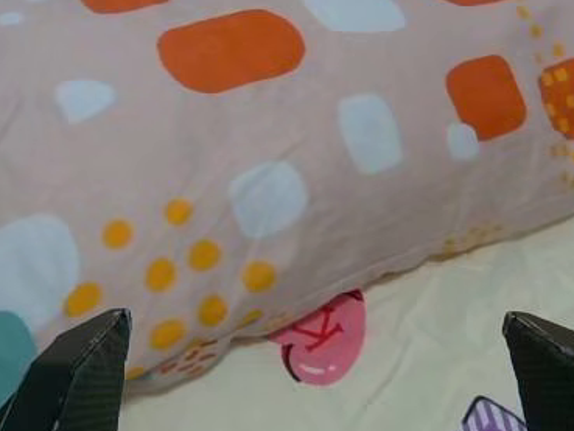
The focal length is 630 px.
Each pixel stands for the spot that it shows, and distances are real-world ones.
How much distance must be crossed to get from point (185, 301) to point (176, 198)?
0.150 feet

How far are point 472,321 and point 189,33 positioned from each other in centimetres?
23.6

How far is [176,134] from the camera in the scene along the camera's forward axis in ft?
0.949

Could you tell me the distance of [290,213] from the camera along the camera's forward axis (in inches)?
11.81

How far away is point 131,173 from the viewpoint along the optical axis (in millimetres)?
276

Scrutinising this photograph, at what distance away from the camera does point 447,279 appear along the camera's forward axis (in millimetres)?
396

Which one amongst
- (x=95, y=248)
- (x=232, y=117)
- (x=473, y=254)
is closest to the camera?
(x=95, y=248)

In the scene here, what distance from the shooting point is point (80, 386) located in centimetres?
8.4

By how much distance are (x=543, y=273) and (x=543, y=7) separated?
0.580ft

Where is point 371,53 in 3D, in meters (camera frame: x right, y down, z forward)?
(0.047, -0.088, 0.347)

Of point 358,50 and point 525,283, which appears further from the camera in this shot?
point 525,283

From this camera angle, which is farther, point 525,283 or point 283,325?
point 525,283

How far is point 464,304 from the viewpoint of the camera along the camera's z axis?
1.279ft

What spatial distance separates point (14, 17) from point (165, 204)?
0.132 meters

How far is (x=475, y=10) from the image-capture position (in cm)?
39.4

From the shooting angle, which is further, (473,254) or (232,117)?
(473,254)

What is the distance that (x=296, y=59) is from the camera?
32.8 cm

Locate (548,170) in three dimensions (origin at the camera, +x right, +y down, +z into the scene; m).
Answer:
(0.169, -0.029, 0.405)

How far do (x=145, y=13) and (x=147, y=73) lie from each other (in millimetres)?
44

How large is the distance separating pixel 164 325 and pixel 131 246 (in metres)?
0.038

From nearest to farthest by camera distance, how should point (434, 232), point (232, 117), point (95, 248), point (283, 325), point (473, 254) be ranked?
point (95, 248)
point (232, 117)
point (283, 325)
point (434, 232)
point (473, 254)

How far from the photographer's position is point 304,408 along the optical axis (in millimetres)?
328

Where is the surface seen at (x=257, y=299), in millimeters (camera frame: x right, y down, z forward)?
(-13, 40, 296)
